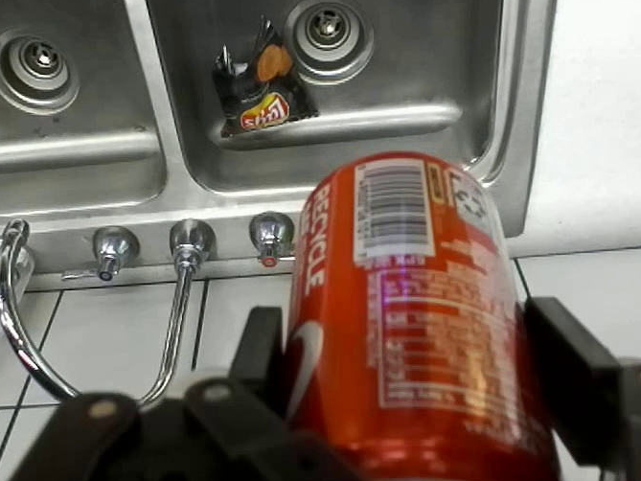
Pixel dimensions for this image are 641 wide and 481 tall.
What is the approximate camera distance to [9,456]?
0.734m

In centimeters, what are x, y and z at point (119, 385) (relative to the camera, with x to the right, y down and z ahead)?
(-23.8, 17.1, 80.5)

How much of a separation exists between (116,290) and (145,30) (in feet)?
1.213

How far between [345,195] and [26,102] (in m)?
0.863

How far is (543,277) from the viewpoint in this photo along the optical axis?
0.897m

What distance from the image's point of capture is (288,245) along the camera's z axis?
88.6 cm

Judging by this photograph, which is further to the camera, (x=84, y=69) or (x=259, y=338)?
(x=84, y=69)

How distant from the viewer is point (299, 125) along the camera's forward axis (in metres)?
0.920

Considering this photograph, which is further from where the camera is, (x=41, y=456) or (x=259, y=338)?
(x=259, y=338)

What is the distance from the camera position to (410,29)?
0.871 meters

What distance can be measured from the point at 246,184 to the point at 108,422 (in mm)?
779

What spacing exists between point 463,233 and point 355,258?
0.082ft

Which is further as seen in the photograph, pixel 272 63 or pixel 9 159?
pixel 9 159

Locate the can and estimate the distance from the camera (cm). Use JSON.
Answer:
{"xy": [410, 309], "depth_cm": 13.8}

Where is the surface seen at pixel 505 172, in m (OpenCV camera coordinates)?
(0.215, -0.079, 0.839)

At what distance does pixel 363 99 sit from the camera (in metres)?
0.918

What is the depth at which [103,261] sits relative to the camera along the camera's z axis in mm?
861

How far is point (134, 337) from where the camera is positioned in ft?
2.851

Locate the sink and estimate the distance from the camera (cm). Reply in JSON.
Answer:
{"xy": [147, 52], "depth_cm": 74.3}
